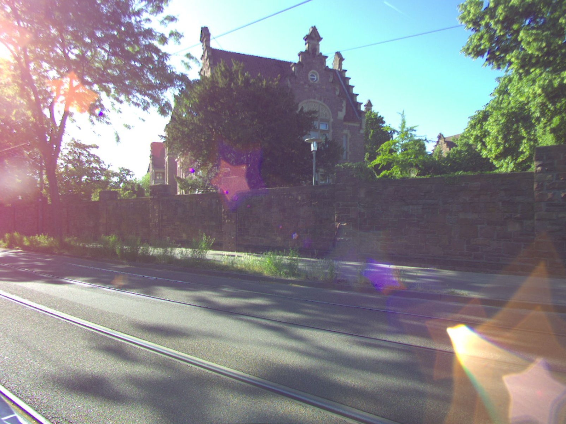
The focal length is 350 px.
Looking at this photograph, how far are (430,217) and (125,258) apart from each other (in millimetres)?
9459

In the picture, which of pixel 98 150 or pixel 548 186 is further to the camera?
pixel 98 150

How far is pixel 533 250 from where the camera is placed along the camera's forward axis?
821 centimetres

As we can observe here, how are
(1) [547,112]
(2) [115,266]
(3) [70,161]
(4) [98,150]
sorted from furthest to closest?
1. (4) [98,150]
2. (3) [70,161]
3. (1) [547,112]
4. (2) [115,266]

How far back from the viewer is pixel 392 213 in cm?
989

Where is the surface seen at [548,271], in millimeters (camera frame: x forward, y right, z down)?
(7949, 5658, 1243)

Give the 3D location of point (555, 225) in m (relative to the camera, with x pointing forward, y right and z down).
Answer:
(7.88, 5.75, 0.27)

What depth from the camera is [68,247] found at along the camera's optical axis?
1443 cm

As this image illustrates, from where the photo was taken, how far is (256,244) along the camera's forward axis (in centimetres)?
1267

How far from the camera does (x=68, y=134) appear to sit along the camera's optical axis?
49.3 feet

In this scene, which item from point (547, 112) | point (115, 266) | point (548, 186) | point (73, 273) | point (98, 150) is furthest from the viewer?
point (98, 150)

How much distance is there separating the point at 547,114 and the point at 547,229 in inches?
336

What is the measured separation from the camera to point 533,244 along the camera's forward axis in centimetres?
811

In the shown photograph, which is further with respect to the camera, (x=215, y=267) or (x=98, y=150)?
(x=98, y=150)

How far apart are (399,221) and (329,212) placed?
213 centimetres

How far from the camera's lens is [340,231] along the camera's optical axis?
10694mm

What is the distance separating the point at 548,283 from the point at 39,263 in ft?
47.6

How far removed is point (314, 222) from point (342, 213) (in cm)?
106

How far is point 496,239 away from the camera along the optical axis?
853cm

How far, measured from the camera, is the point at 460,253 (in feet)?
29.4

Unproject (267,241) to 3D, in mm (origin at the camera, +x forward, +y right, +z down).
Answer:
(12345, -566, 993)

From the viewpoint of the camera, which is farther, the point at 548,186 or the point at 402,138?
the point at 402,138

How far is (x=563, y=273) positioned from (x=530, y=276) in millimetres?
592
